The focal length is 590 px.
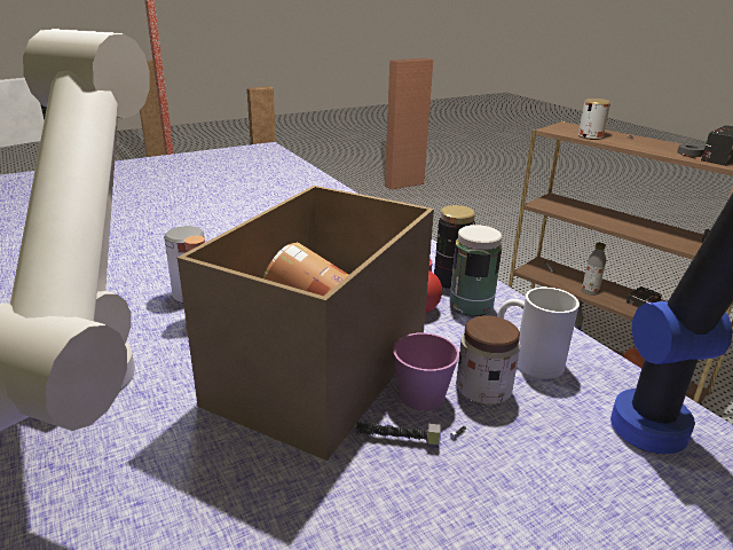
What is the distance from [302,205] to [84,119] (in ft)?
1.079

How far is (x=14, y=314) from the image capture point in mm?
538

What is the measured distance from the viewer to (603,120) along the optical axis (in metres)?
1.767

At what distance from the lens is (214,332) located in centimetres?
69.9

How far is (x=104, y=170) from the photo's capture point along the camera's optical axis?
653 mm

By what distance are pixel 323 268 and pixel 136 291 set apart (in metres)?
0.471

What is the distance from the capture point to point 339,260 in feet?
3.093

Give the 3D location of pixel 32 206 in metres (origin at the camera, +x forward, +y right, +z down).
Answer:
(0.598, -0.343, -0.070)

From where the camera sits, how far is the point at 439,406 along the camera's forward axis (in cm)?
78.9

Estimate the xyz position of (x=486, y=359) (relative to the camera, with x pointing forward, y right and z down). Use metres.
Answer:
(0.758, 0.154, 0.108)

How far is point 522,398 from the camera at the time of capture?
81.2cm

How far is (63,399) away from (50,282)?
115 mm

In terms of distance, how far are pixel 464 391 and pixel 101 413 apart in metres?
0.457

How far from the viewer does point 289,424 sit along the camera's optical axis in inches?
27.68

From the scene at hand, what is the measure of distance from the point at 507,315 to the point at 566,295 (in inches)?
6.54

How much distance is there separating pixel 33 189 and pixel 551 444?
0.665 m

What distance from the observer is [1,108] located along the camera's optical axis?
2.079 metres

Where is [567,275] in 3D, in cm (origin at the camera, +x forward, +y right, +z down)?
(209.9, 71.3, 0.2)
